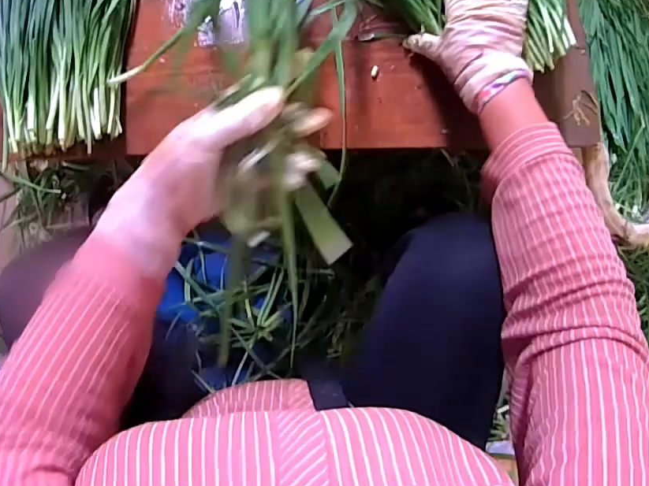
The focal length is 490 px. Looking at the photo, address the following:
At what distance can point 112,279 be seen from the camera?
0.297 metres

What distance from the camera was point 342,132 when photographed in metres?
0.478

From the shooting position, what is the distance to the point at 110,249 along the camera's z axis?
0.300 m

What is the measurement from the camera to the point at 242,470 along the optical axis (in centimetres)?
24.2

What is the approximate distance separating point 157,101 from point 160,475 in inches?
14.63

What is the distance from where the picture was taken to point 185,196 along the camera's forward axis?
31.5cm

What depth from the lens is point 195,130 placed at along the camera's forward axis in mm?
313

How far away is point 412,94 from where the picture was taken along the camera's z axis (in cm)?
48.0

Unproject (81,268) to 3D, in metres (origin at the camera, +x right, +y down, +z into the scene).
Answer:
(-0.161, 0.021, 0.295)

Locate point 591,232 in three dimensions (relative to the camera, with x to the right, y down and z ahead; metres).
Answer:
(0.190, -0.001, 0.305)

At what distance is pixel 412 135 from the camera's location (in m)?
0.481

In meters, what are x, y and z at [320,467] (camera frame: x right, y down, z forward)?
(0.002, 0.123, 0.245)

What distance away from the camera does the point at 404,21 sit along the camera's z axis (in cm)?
47.8

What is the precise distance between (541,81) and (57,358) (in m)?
0.541
